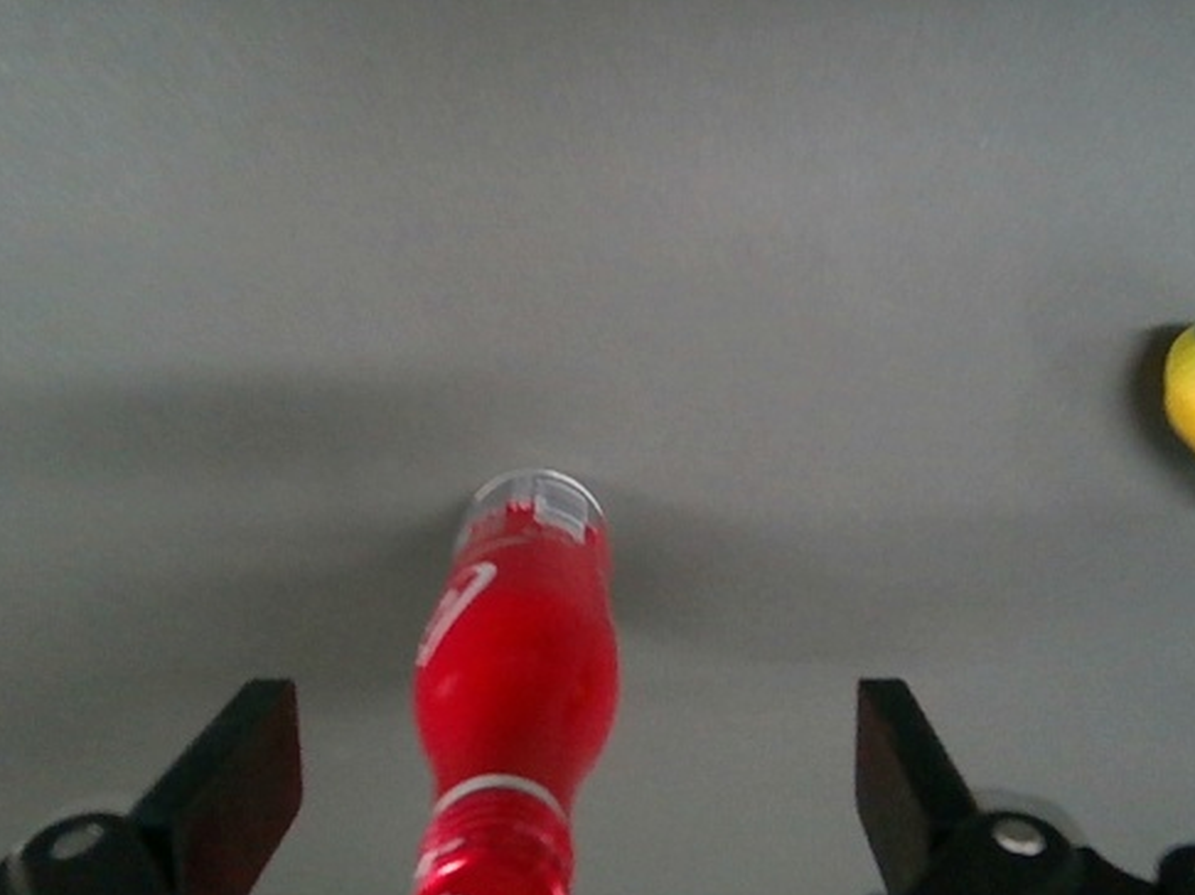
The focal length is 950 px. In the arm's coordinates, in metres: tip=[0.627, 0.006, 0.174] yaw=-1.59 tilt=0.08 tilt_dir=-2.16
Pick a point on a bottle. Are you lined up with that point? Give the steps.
Bottle: pixel (517, 694)
Going straight down, the gripper lands at: (566, 444)
Error right in the image ≈ -0.011 m
Error up in the image ≈ -0.020 m
Image right, in the arm's axes = (cos(yaw), sin(yaw)) = (cos(-1.59), sin(-1.59)) = (-0.019, -1.000)
Image up, in the arm's axes = (-sin(yaw), cos(yaw)) = (1.000, -0.019)
Move = error right × image right + error up × image up = -0.011 × (-0.019, -1.000) + (-0.020) × (1.000, -0.019) = (-0.020, 0.011) m
New position = tip + move = (0.627, 0.006) + (-0.020, 0.011) = (0.607, 0.017) m
Length of the move = √((-0.020)² + 0.011²) = 0.023 m
Lined up (within 0.02 m)? 0.023 ≥ 0.02, so no
